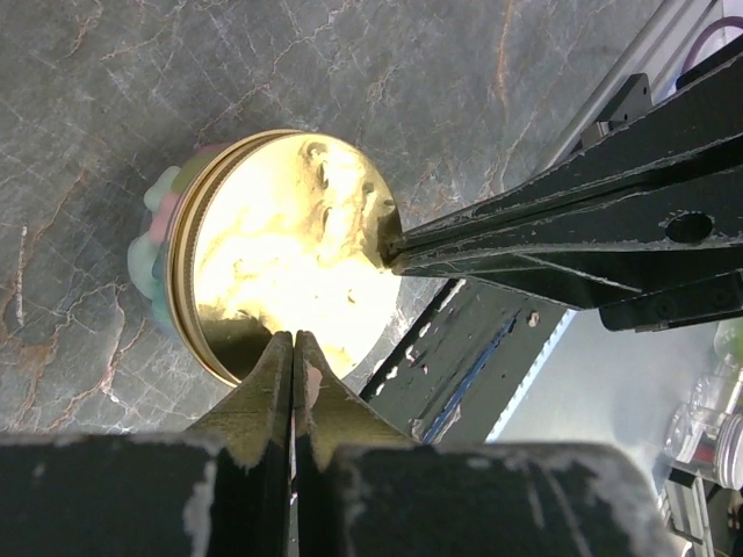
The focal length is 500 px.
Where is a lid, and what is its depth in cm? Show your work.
Location: (737, 434)
Edges: (732, 489), (737, 415)
Size in pixels = sqrt((737 - 732)^2 + (489 - 415)^2) = 74 px
True size ≈ 8.1 cm
Distance = focal length * true size / size in pixels = 500 * 8.1 / 74 = 54.7 cm
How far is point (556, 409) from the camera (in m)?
0.410
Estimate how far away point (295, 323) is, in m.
0.155
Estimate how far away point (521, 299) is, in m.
0.353
